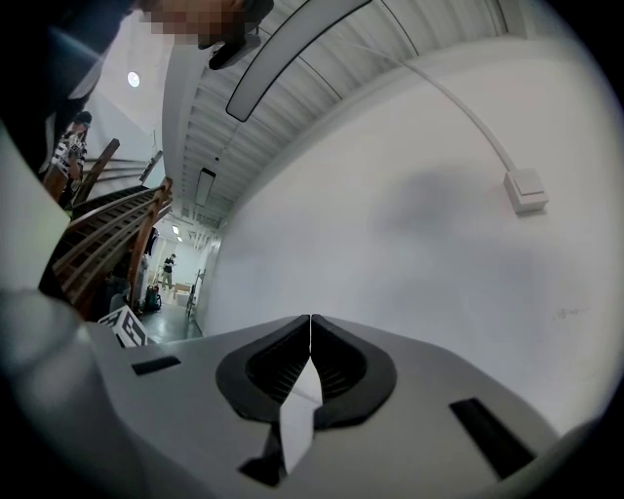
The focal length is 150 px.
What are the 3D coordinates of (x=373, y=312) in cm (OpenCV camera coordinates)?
(15.5, 16.9, 35.0)

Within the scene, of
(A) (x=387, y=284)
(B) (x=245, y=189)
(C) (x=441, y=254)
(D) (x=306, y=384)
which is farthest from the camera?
(B) (x=245, y=189)

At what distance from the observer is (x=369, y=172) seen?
487mm

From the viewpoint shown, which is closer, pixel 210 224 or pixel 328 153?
pixel 328 153

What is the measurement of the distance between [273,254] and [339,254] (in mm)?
463

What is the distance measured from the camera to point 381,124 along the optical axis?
494 mm

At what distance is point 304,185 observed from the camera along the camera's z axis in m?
0.79

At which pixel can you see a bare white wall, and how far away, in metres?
(410, 244), 0.332 metres

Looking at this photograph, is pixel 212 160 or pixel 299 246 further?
pixel 212 160

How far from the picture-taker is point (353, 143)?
59.2 centimetres

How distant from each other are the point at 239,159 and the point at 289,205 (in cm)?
137.8

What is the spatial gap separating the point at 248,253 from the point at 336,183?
0.90 meters

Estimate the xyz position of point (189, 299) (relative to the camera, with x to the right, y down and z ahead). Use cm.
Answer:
(-280.0, 117.9, 264.1)

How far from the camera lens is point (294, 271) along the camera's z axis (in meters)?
0.64

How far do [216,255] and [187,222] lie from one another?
218.5 centimetres

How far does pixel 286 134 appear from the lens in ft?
4.10

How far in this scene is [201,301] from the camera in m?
2.31

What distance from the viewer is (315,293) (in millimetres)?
515
